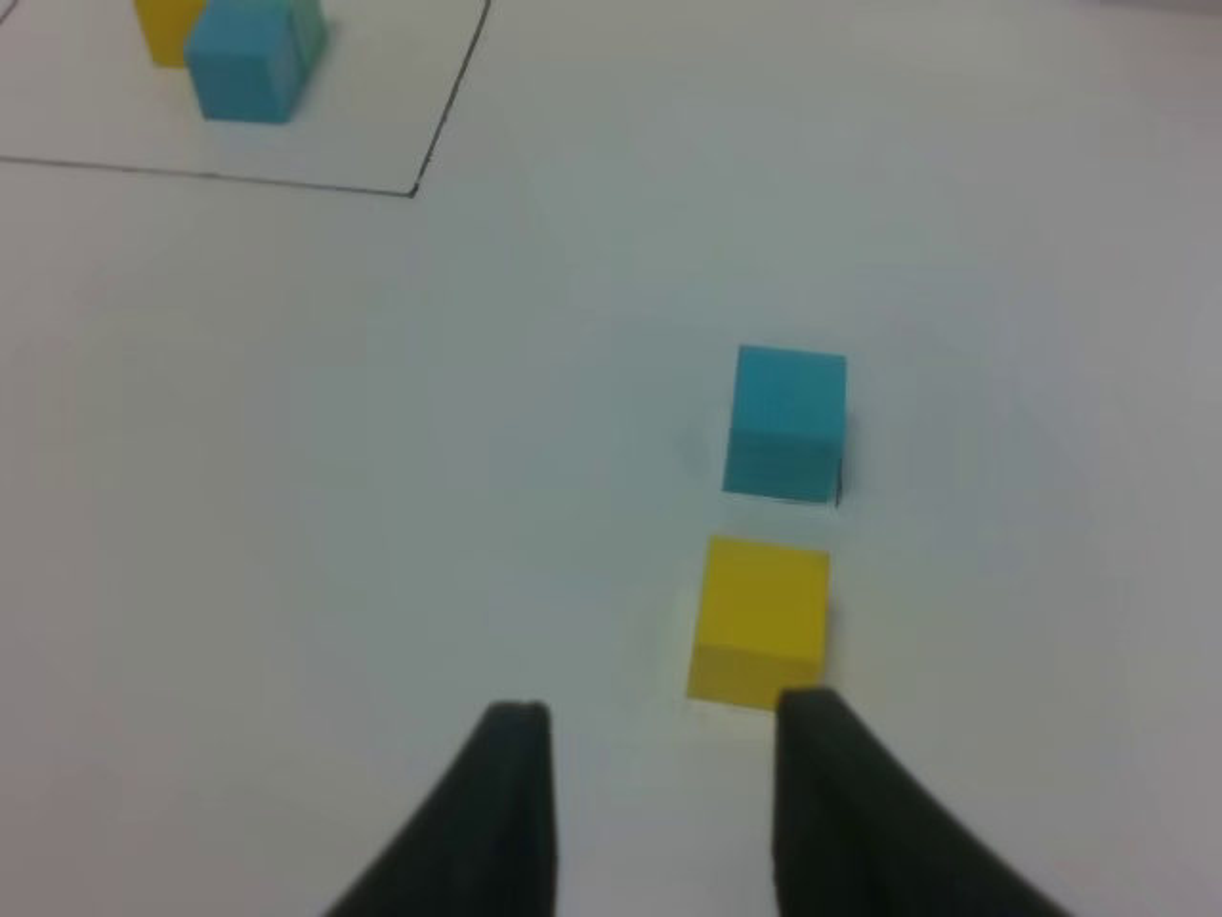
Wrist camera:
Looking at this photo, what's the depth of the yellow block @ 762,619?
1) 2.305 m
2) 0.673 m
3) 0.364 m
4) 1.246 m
3
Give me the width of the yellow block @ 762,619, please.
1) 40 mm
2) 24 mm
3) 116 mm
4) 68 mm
1
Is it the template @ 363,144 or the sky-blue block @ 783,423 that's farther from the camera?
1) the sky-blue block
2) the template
2
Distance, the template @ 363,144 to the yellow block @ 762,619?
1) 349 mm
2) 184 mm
1
